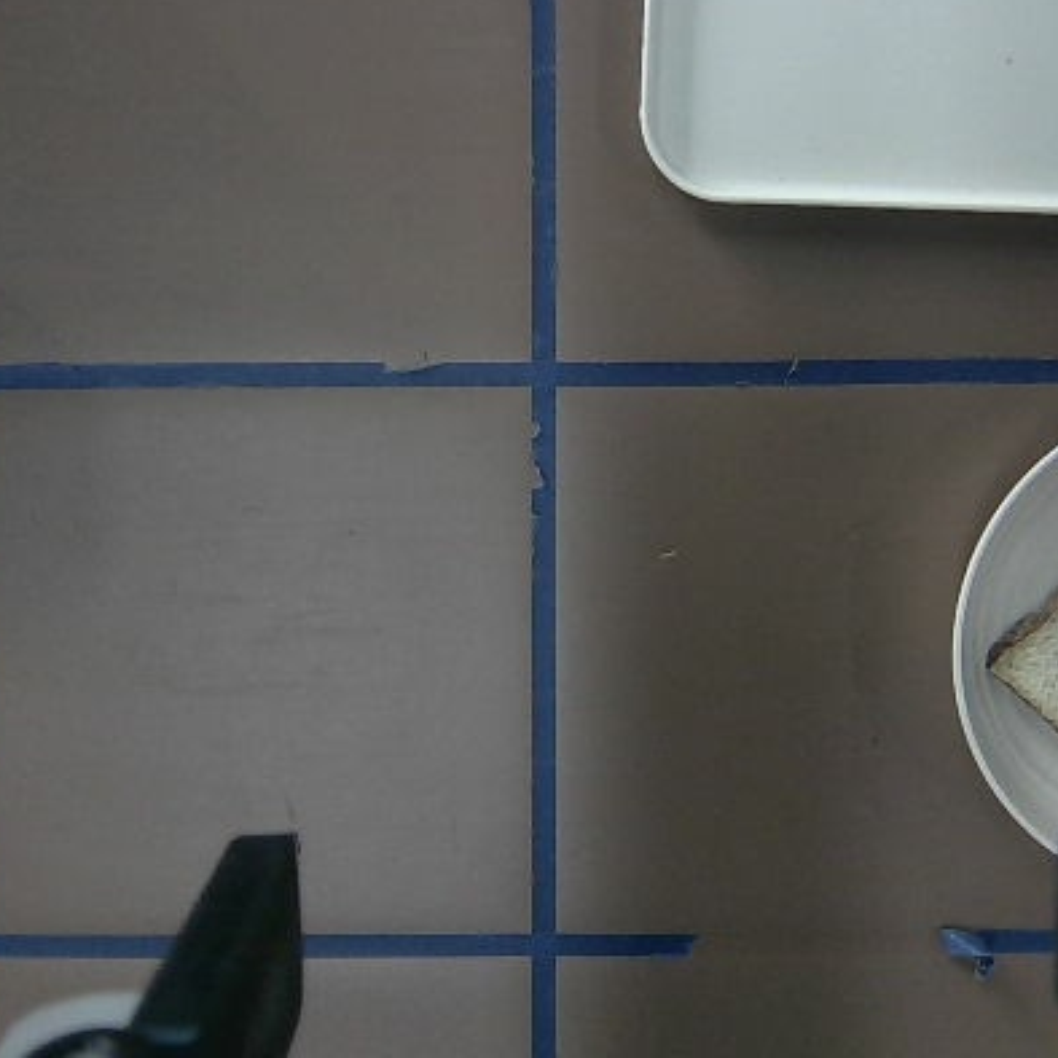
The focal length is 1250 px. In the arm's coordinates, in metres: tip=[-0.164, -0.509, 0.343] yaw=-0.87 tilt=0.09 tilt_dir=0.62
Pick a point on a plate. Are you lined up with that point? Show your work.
Plate: at (1035, 777)
Where the gripper would land: (603, 539)
Gap right in the image: about 0.171 m
Gap up in the image: about -0.100 m
Image right, in the arm's axes = (cos(yaw), sin(yaw)) = (cos(-0.87), sin(-0.87)) = (0.645, -0.764)
Image up, in the arm's axes = (-sin(yaw), cos(yaw)) = (0.764, 0.645)
Move = gap right * image right + gap up * image up = 0.171 * (0.645, -0.764) + (-0.100) * (0.764, 0.645) = (0.034, -0.195) m
Goal = tip + move = (-0.164, -0.509) + (0.034, -0.195) = (-0.130, -0.704) m
Distance to move = sqrt(0.034^2 + (-0.195)^2) = 0.198 m
Lined up (within 0.02 m)? 0.198 >= 0.02, so no
